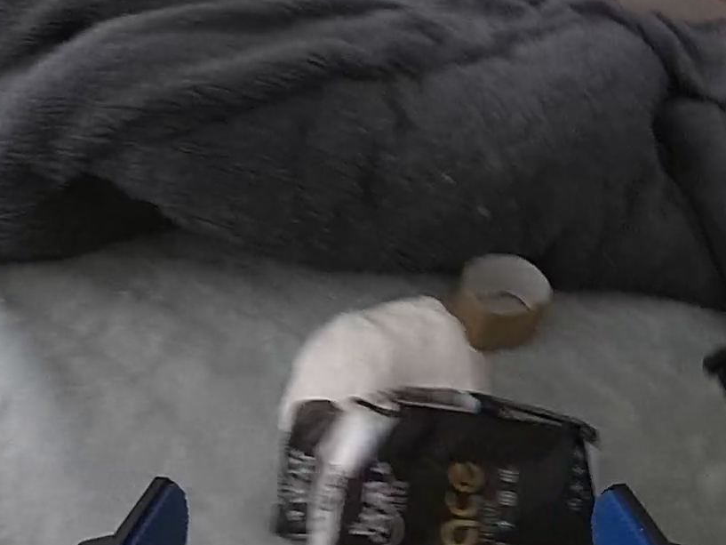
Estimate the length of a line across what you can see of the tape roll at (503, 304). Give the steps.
Actual size ≈ 4.1 cm
Edges: (459, 282), (538, 325)
Apparent size = sqrt((538 - 459)^2 + (325 - 282)^2) = 90 px
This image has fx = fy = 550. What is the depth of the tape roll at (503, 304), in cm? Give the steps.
Distance from the camera = focal length * actual size / apparent size = 550 * 4.1 / 90 = 25.1 cm
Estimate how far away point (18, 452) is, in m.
0.144
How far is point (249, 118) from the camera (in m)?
0.202
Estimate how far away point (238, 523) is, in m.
0.147
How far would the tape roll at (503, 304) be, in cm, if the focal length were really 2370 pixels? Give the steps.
Distance from the camera = focal length * actual size / apparent size = 2370 * 4.1 / 90 = 108.0 cm
